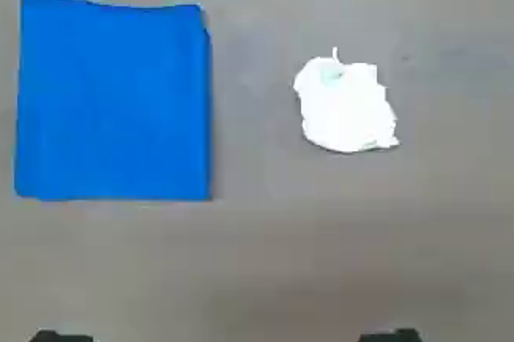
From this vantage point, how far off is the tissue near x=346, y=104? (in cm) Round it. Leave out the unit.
58
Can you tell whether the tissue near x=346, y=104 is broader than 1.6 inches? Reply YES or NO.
YES
